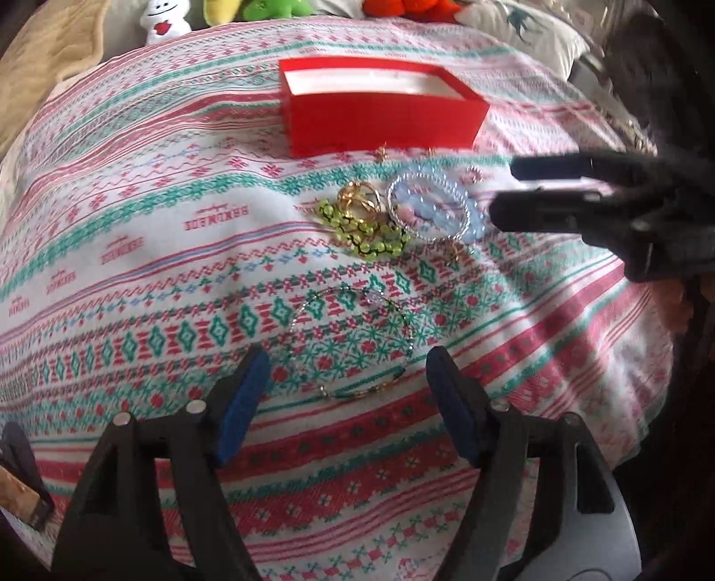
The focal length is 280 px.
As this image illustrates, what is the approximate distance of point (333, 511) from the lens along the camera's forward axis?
8.9 cm

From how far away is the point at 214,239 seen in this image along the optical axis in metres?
0.147

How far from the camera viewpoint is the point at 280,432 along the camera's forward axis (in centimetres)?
10.3

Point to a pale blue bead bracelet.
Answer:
(474, 218)

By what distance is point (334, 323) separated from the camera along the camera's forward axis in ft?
0.448

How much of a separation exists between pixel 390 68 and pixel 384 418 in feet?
0.983

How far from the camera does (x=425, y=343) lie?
0.438 feet

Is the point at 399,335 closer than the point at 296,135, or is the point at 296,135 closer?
the point at 399,335

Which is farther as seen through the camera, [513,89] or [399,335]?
[513,89]

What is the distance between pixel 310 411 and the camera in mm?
110

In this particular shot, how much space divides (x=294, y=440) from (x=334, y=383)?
3.2 centimetres

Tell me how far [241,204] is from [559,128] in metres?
0.516

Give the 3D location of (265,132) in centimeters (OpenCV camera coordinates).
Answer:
(-7.2, -13.3, 21.2)

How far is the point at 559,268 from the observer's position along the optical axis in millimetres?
158

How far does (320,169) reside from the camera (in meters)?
0.192

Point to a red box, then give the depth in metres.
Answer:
[380, 120], 0.186 metres

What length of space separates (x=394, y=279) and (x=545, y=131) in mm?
396

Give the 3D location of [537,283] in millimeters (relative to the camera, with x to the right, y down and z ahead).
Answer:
(132, 1, 156)

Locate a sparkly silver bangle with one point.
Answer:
(429,237)

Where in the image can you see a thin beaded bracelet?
(361, 392)
